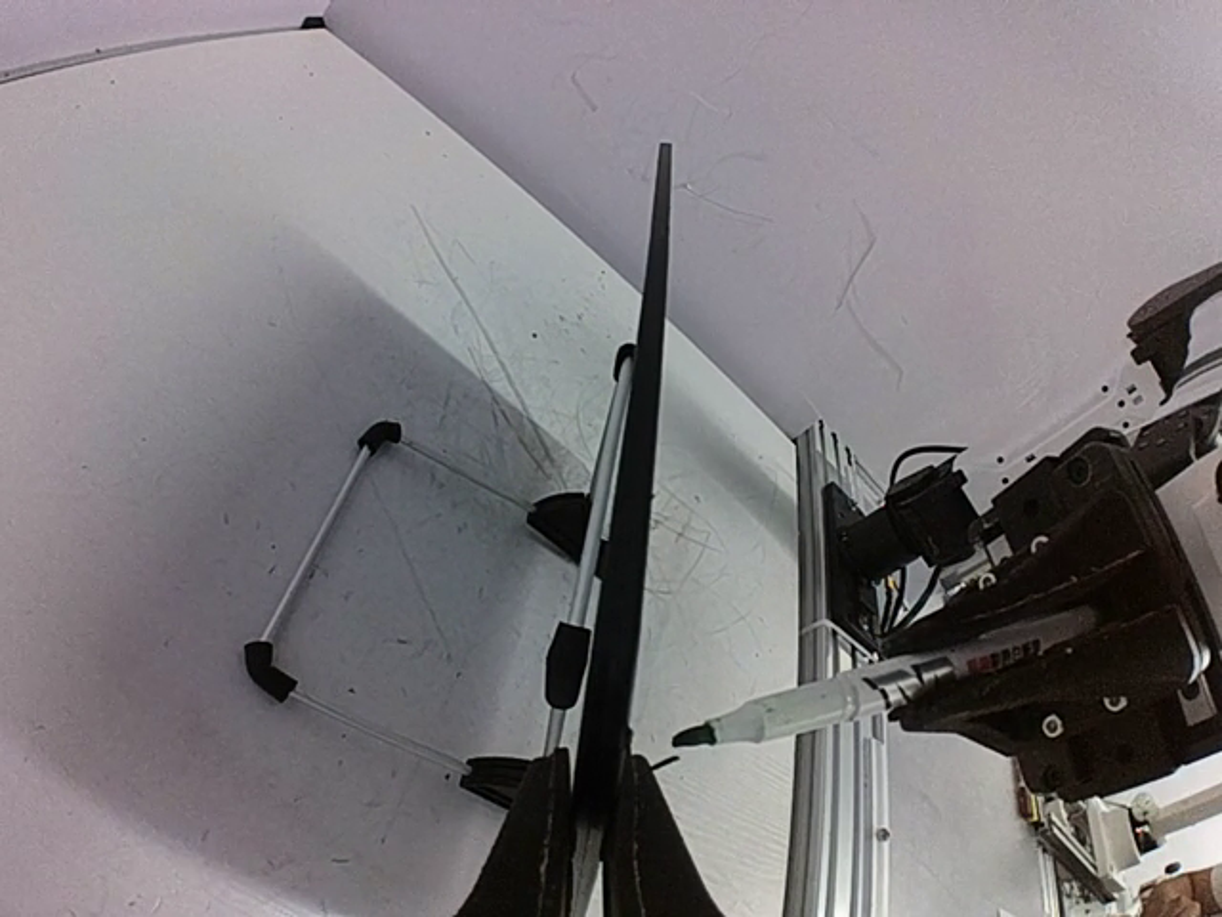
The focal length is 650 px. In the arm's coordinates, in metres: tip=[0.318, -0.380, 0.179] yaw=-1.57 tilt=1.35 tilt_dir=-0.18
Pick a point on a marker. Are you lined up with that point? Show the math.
Marker: at (863, 692)
Going straight down, the gripper lands at: (297, 867)
Gap right in the image ≈ 0.042 m
Gap up in the image ≈ 0.014 m
Image right, in the arm's axes = (cos(yaw), sin(yaw)) = (cos(-1.57), sin(-1.57)) = (0.001, -1.000)
Image up, in the arm's axes = (-sin(yaw), cos(yaw)) = (1.000, 0.001)
Move = gap right · image right + gap up · image up = 0.042 · (0.001, -1.000) + 0.014 · (1.000, 0.001) = (0.014, -0.042) m
New position = tip + move = (0.318, -0.380) + (0.014, -0.042) = (0.332, -0.422) m
Distance to move = √(0.014² + (-0.042)²) = 0.044 m
Lined up (within 0.02 m)? 0.044 ≥ 0.02, so no
